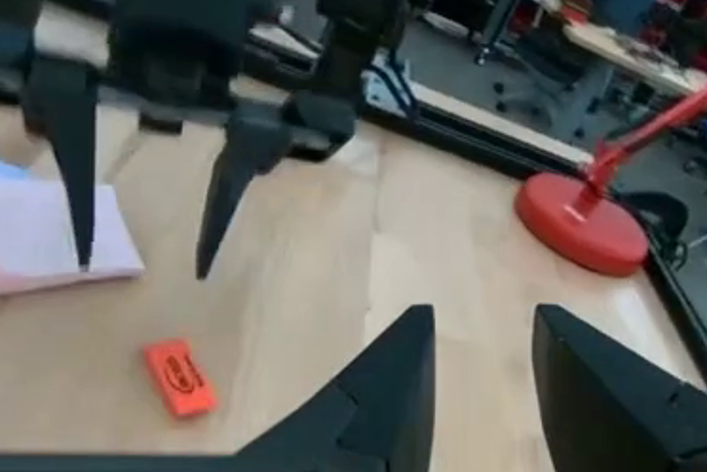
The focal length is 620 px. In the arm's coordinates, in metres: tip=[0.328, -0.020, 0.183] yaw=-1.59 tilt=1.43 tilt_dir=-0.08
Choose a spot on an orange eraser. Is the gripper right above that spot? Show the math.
Orange eraser: at (189, 398)
Going straight down, the gripper lands: below the picture
Gap right in the picture ≈ -0.057 m
Gap up in the picture ≈ 0.132 m
Picture right, in the arm's axes = (cos(yaw), sin(yaw)) = (cos(-1.59), sin(-1.59)) = (-0.019, -1.000)
Picture up, in the arm's axes = (-sin(yaw), cos(yaw)) = (1.000, -0.019)
Move = gap right * picture right + gap up * picture up = -0.057 * (-0.019, -1.000) + 0.132 * (1.000, -0.019) = (0.133, 0.054) m
Goal = tip + move = (0.328, -0.020) + (0.133, 0.054) = (0.461, 0.034) m
Length of the move = sqrt(0.133^2 + 0.054^2) = 0.144 m
Lined up (within 0.02 m)? 0.144 >= 0.02, so no
